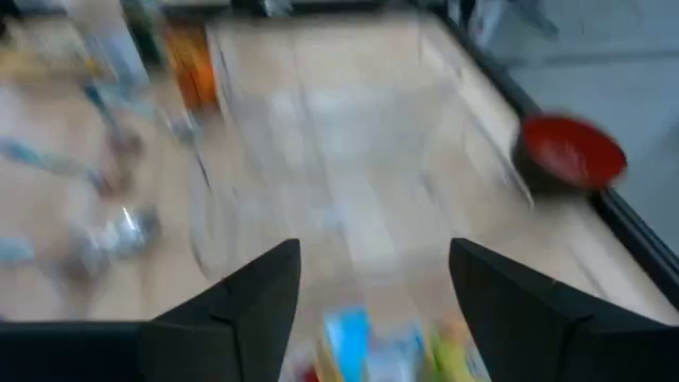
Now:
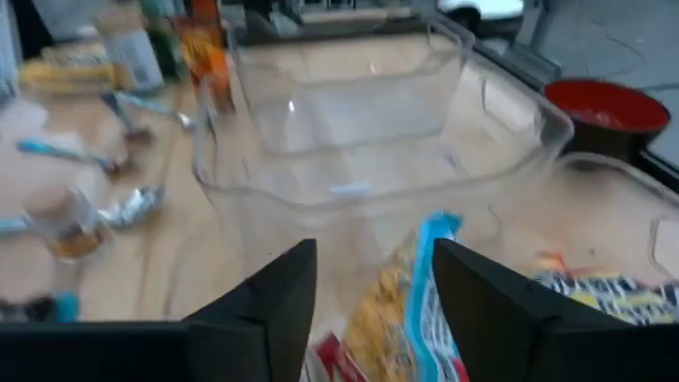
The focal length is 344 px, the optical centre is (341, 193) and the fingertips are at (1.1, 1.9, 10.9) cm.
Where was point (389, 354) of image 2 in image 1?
out of view
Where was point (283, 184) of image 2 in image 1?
[270, 209]
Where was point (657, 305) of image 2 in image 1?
out of view
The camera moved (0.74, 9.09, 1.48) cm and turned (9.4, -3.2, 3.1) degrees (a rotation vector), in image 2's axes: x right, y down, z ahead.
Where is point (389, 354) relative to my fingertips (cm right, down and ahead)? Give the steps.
In image 1: out of view, so can't triangulate
Depth by eye ≈ 12.6 cm
Right of the camera = (x − centre x) × depth / focal length = (389 − 341) × 12.6 / 344 = 1.8 cm
Down from the camera = (y − centre y) × depth / focal length = (354 − 193) × 12.6 / 344 = 5.9 cm
Offset = (right, down, depth) − fingertips = (1.8, 5.9, 12.6) − (1.1, 1.9, 10.9) = (0.7, 4.0, 1.7) cm
Between the fingers? no
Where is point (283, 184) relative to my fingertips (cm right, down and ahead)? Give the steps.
In image 1: (270, 209)
Lens distortion: small
With the camera's turn undone = (270, 209) rotated by (-9.4, 3.2, -3.1) degrees = (291, 269)
Disparity in y = 269 − 184 = 85 px
Pixels from centre = 269 − 193 = 76 px
Depth = (focal length × move down − pixels from centre × move ahead) / disparity = (344 × 9.09 − 76 × 1.48) / 85 = (3126.96 − 112.48) / 85 = 3014.48 / 85 = 35.5 cm
Right of the camera = (x − centre x) × depth / focal length = (283 − 341) × 35.5 / 344 = -6.0 cm
Down from the camera = (y − centre y) × depth / focal length = (184 − 193) × 35.5 / 344 = -0.9 cm
Offset = (right, down, depth) − fingertips = (-6.0, -0.9, 35.5) − (1.1, 1.9, 10.9) = (-7.1, -2.8, 24.6) cm
Between the fingers? no
